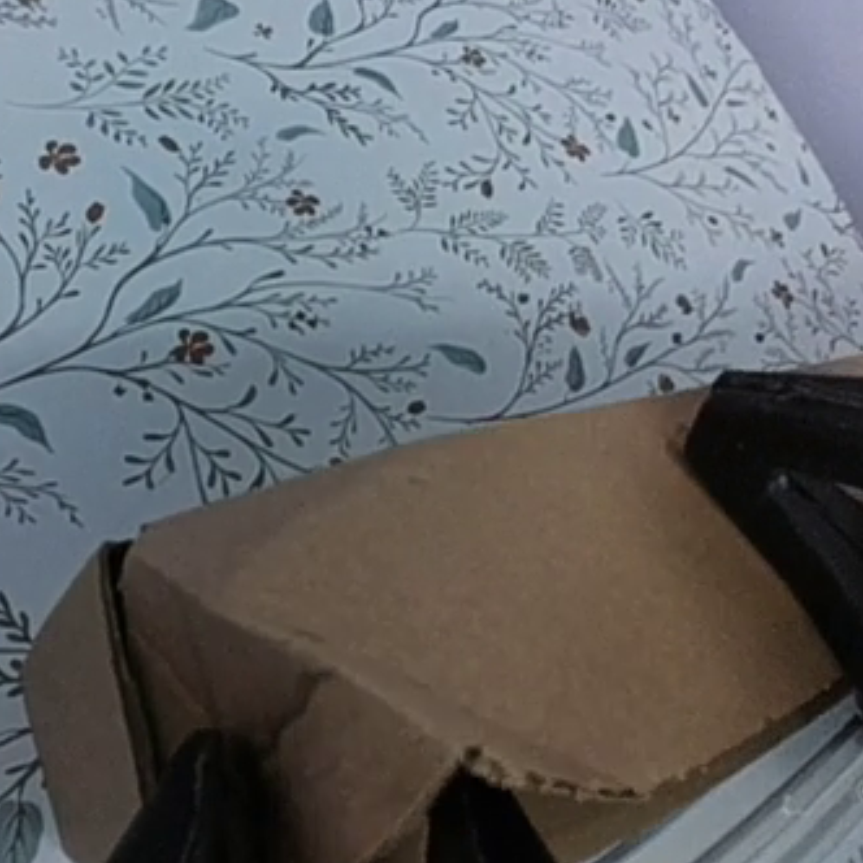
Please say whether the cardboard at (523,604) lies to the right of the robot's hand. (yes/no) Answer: Yes.
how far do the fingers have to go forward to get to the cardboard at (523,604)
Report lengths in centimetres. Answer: Approx. 1.8 cm.
